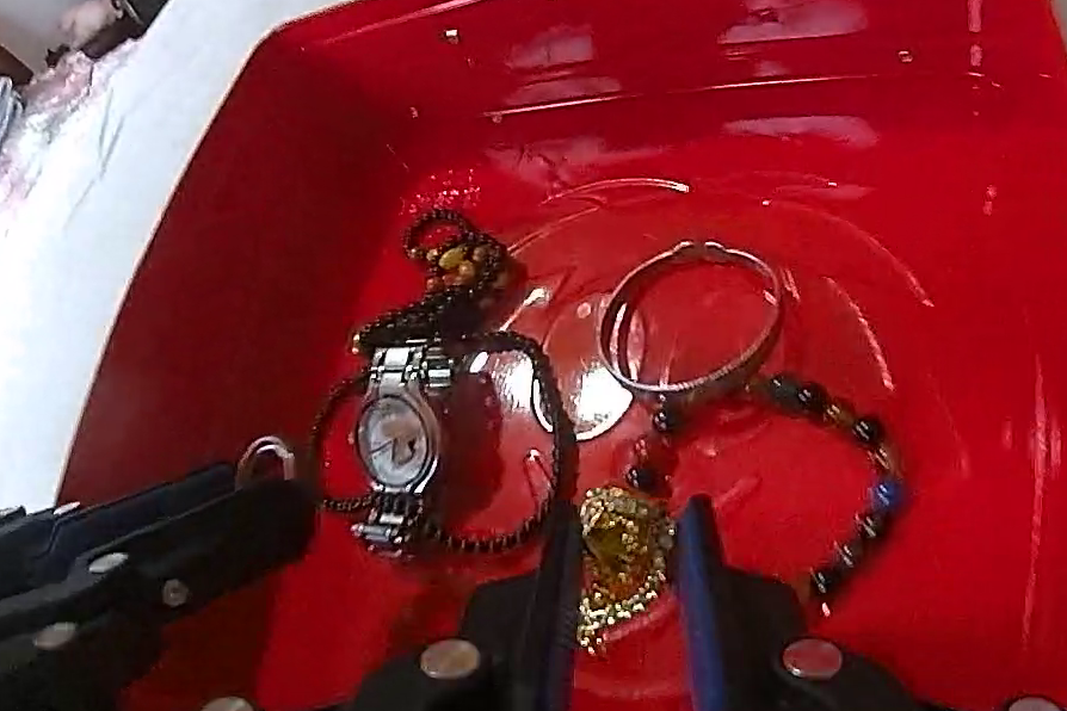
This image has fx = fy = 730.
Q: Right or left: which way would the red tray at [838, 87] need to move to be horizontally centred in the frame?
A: left
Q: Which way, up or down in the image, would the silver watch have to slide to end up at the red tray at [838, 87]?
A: up
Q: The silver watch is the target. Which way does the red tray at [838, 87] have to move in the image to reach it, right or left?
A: left
